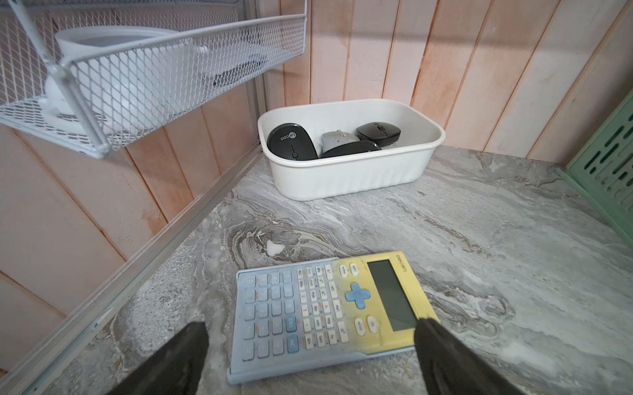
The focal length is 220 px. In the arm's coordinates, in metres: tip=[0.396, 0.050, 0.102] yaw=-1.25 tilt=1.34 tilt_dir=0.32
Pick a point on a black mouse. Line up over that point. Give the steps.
Black mouse: at (288, 143)
Spot straight below the gripper: (310, 386)
Error right in the picture ≈ -0.026 m
Error up in the picture ≈ 0.225 m
Picture right, in the arm's axes = (cos(yaw), sin(yaw)) = (cos(-1.25), sin(-1.25)) = (0.315, -0.949)
Picture up, in the arm's axes = (-sin(yaw), cos(yaw)) = (0.949, 0.315)
Move = error right × picture right + error up × picture up = -0.026 × (0.315, -0.949) + 0.225 × (0.949, 0.315) = (0.205, 0.096) m
Goal = tip + move = (0.396, 0.050) + (0.205, 0.096) = (0.601, 0.146) m
Distance to move = √(0.205² + 0.096²) = 0.226 m
Already lined up (within 0.02 m)? 0.226 ≥ 0.02, so no
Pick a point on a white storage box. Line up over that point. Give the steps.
White storage box: at (306, 180)
Spot straight below the gripper: (310, 386)
Error right in the picture ≈ -0.004 m
Error up in the picture ≈ 0.179 m
Picture right, in the arm's axes = (cos(yaw), sin(yaw)) = (cos(-1.25), sin(-1.25)) = (0.315, -0.949)
Picture up, in the arm's axes = (-sin(yaw), cos(yaw)) = (0.949, 0.315)
Move = error right × picture right + error up × picture up = -0.004 × (0.315, -0.949) + 0.179 × (0.949, 0.315) = (0.169, 0.060) m
Goal = tip + move = (0.396, 0.050) + (0.169, 0.060) = (0.565, 0.110) m
Distance to move = √(0.169² + 0.060²) = 0.179 m
Already lined up (within 0.02 m)? 0.179 ≥ 0.02, so no
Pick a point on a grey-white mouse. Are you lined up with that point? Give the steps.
Grey-white mouse: at (332, 139)
Spot straight below the gripper: (310, 386)
Error right in the picture ≈ 0.035 m
Error up in the picture ≈ 0.275 m
Picture right, in the arm's axes = (cos(yaw), sin(yaw)) = (cos(-1.25), sin(-1.25)) = (0.315, -0.949)
Picture up, in the arm's axes = (-sin(yaw), cos(yaw)) = (0.949, 0.315)
Move = error right × picture right + error up × picture up = 0.035 × (0.315, -0.949) + 0.275 × (0.949, 0.315) = (0.272, 0.053) m
Goal = tip + move = (0.396, 0.050) + (0.272, 0.053) = (0.668, 0.103) m
Distance to move = √(0.272² + 0.053²) = 0.277 m
Lined up (within 0.02 m)? 0.277 ≥ 0.02, so no
